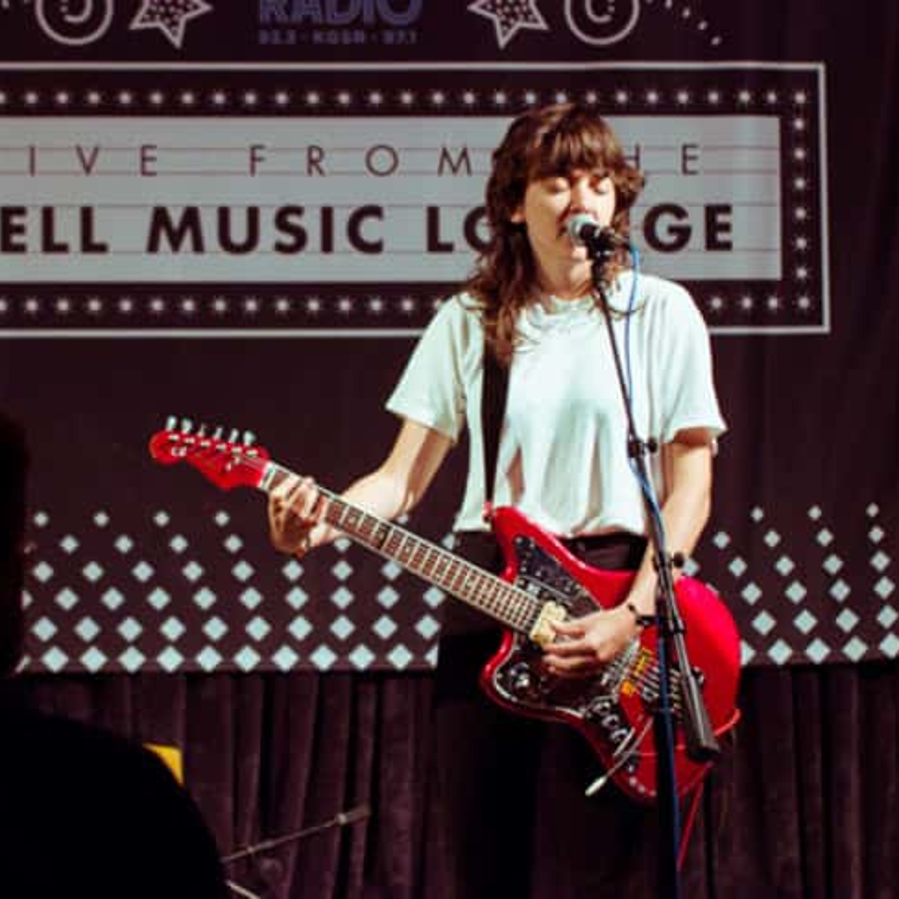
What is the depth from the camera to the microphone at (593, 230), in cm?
564.7
